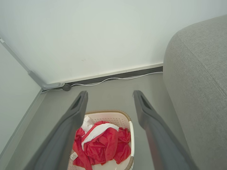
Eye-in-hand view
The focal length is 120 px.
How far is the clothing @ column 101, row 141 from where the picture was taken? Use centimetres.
~40.4 cm

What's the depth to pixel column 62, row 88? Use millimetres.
~778 mm

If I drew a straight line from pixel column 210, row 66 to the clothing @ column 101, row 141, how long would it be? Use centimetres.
~37.1 cm

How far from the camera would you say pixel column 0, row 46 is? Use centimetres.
~56.9 cm

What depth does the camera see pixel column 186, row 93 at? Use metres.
~0.291 m

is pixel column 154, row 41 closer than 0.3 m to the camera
no

